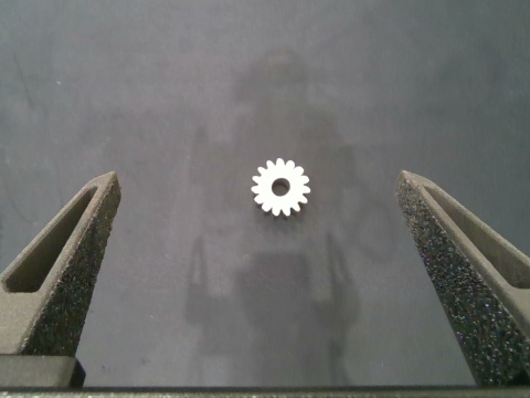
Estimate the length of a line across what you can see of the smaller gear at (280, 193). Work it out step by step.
Physical size ≈ 4.1 cm
Endpoints: (278, 215), (284, 161)
Size in pixels = √((284 - 278)² + (215 - 161)²) = 54 px
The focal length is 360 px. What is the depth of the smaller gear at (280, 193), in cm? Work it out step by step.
Distance from the camera = focal length · physical size / size in pixels = 360 · 4.1 / 54 = 27.3 cm
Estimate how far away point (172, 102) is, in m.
0.31
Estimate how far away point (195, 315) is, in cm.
28.3
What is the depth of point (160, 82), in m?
0.32
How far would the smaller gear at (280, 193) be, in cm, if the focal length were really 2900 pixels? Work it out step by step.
Distance from the camera = focal length · physical size / size in pixels = 2900 · 4.1 / 54 = 220.2 cm
